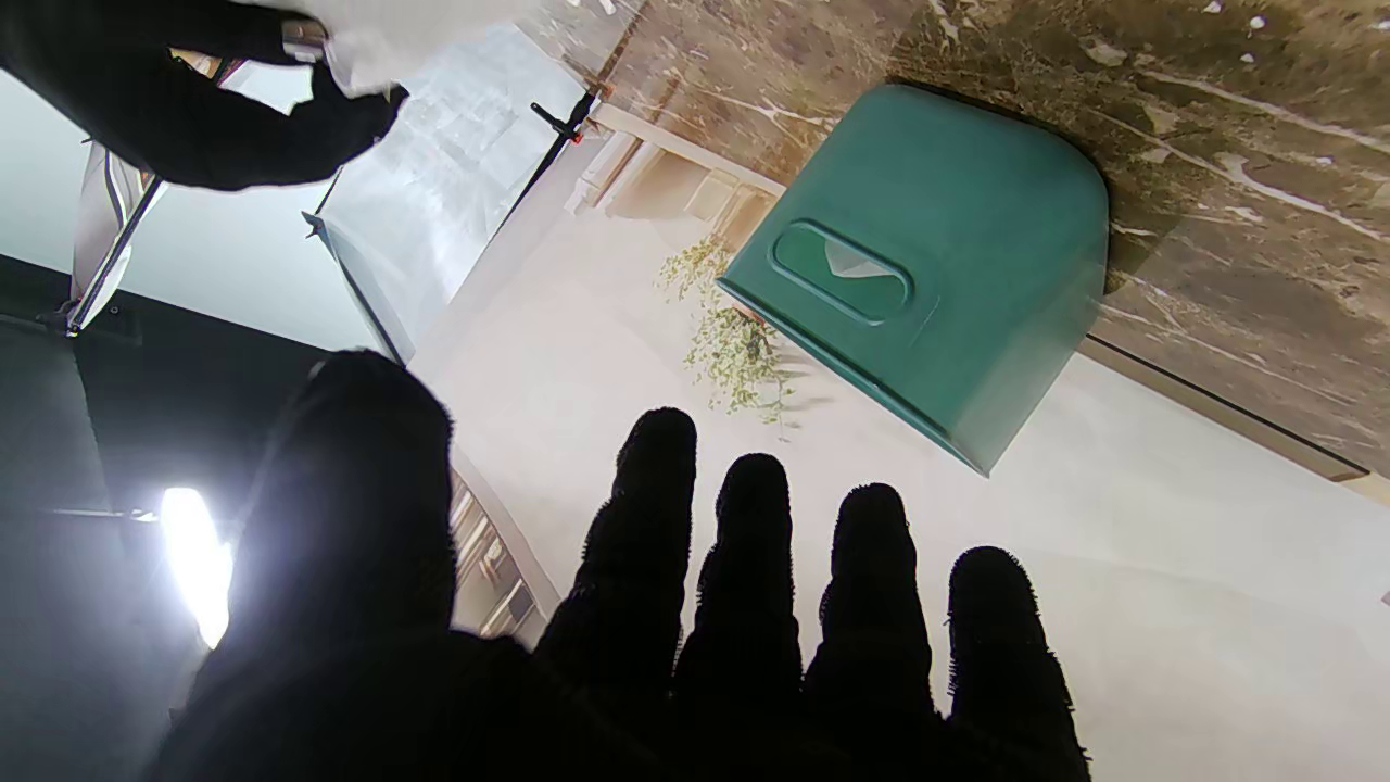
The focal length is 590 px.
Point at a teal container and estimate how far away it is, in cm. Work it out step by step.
Pixel: (919, 264)
Edge pixels: (850, 381), (1031, 126)
Span in pixels = √((1031 - 850)² + (381 - 126)²) = 313 px
True span ≈ 14.6 cm
Depth = focal length · true span / span in pixels = 590 · 14.6 / 313 = 27.5 cm
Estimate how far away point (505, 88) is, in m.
1.956
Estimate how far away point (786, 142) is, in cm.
55.0
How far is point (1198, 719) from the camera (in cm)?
44.8
